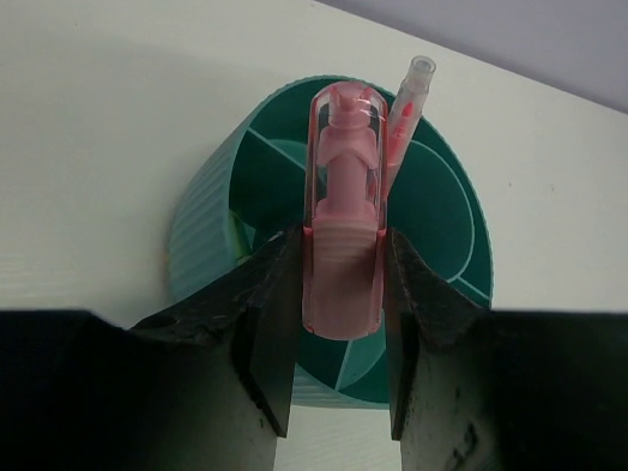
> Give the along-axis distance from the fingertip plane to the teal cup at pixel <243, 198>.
5.3 cm
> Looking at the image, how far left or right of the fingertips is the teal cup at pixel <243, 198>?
4.9 cm left
